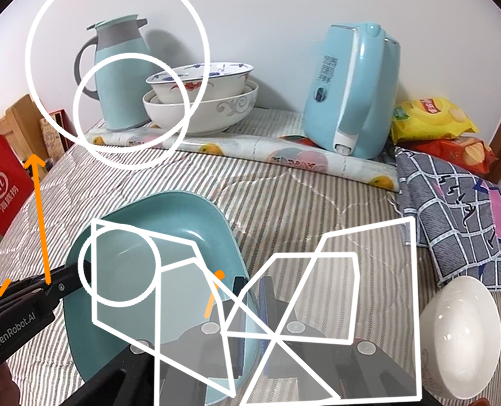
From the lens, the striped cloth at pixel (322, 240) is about 23.7cm away.
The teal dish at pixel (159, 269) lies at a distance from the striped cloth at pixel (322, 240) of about 16.9cm.
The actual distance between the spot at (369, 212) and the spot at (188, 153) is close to 27.1cm.
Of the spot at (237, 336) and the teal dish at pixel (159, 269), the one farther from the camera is the teal dish at pixel (159, 269).
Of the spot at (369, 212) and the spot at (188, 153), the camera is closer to the spot at (369, 212).
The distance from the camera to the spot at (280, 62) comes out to 37.9cm.
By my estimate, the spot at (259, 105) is 45.4cm from the camera.
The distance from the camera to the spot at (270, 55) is 37.2cm.
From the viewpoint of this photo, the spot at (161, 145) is 33.4cm away.
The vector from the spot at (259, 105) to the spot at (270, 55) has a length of 11.4cm.
